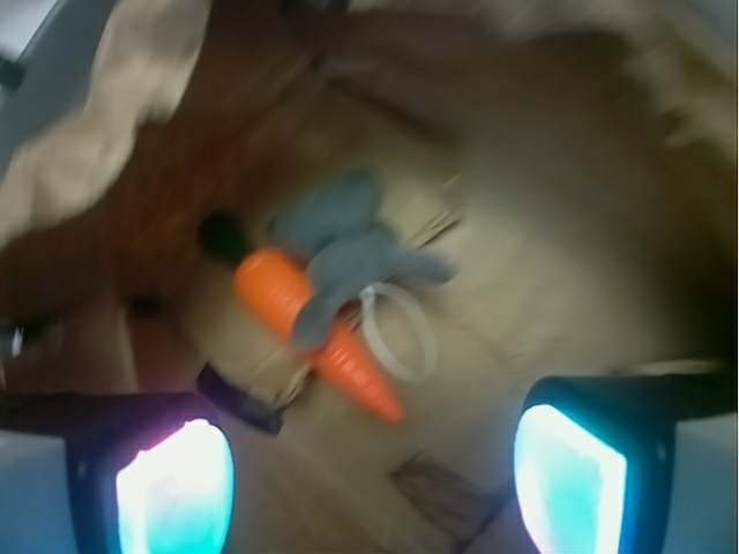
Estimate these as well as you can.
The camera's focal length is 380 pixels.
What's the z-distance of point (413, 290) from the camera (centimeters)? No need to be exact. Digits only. 21
